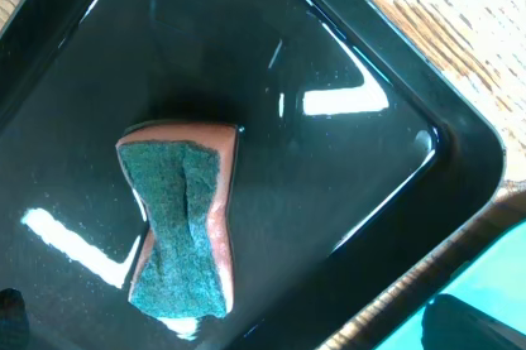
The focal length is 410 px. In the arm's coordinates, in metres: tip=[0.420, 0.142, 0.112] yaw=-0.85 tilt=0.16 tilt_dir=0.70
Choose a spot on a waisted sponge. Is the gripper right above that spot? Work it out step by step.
Waisted sponge: at (181, 236)
Spot straight below the gripper: (224, 188)
Error right in the picture ≈ -0.020 m
Error up in the picture ≈ -0.023 m
Picture right, in the arm's axes = (cos(yaw), sin(yaw)) = (cos(-0.85), sin(-0.85)) = (0.660, -0.751)
Picture up, in the arm's axes = (-sin(yaw), cos(yaw)) = (0.751, 0.660)
Move = error right · picture right + error up · picture up = -0.020 · (0.660, -0.751) + (-0.023) · (0.751, 0.660) = (-0.030, 0.000) m
Target = tip + move = (0.420, 0.142) + (-0.030, 0.000) = (0.390, 0.142) m
Length of the move = √((-0.030)² + 0.000²) = 0.030 m
Lined up (within 0.02 m)? 0.030 ≥ 0.02, so no
